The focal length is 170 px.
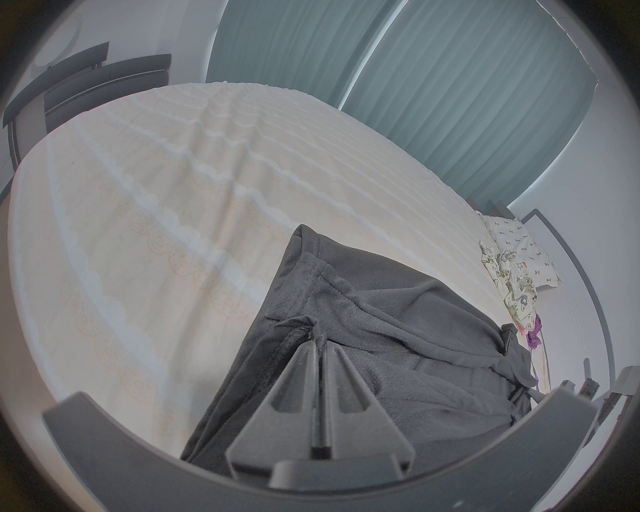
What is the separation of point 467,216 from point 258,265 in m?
1.043

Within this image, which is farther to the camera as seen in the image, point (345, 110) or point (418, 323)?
point (345, 110)

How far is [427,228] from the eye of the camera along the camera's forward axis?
12.56 inches

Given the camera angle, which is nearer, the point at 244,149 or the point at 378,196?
the point at 244,149

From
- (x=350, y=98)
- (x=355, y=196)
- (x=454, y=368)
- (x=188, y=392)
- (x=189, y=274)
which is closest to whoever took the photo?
(x=188, y=392)

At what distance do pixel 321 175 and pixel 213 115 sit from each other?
254mm

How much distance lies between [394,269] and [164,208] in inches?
8.78

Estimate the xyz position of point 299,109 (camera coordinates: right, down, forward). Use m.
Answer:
(-0.070, -0.522, 0.499)

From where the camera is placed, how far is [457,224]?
49.2 centimetres

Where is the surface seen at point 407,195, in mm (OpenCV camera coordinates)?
(213, -148, 379)

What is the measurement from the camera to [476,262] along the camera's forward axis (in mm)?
382

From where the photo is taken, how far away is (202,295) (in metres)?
0.096

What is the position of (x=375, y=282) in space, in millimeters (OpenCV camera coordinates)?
(50, 24, 151)

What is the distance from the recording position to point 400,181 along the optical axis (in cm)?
42.4

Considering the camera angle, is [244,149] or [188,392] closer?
[188,392]

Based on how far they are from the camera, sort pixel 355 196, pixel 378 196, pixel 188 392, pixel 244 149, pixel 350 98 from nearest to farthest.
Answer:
pixel 188 392 < pixel 244 149 < pixel 355 196 < pixel 378 196 < pixel 350 98

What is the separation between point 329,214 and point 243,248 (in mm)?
110

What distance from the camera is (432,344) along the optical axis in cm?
13.3

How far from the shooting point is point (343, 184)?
0.259 m

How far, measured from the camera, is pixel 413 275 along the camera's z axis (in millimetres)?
177

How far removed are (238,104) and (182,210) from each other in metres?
0.412

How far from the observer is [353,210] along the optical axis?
22.8 cm

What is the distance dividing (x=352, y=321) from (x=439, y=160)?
168.9 cm
